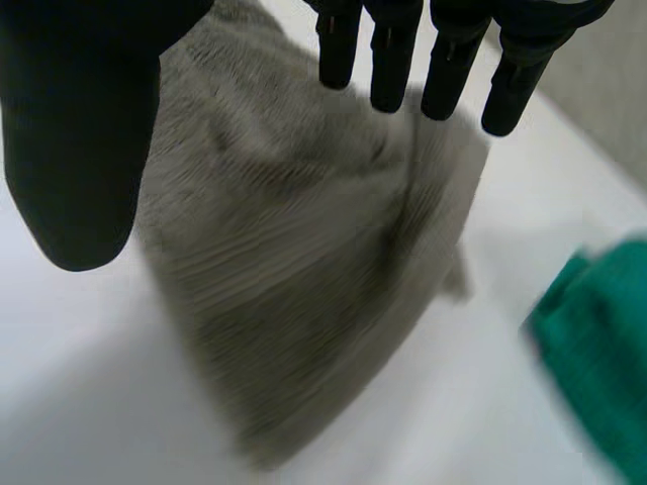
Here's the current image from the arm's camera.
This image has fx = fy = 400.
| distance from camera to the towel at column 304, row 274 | 20.1 centimetres. |
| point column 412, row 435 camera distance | 18.7 centimetres. |
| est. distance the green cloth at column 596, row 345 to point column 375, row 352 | 13.6 centimetres. |
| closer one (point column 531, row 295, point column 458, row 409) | Point column 458, row 409. |
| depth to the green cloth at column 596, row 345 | 22.9 centimetres. |
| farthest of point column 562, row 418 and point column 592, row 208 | Point column 592, row 208. |
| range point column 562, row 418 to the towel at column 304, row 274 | 17.3 centimetres. |
